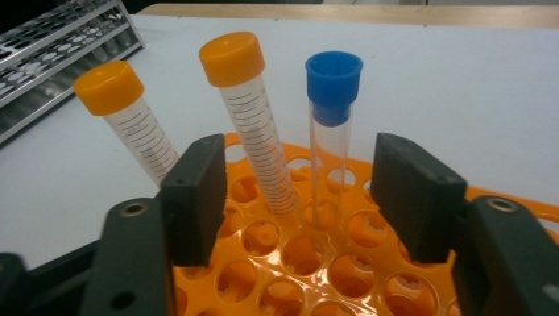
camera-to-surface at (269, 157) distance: 12.3 cm
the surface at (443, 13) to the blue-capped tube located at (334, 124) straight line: 39.4 cm
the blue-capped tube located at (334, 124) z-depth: 9.2 cm
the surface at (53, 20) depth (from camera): 37.6 cm
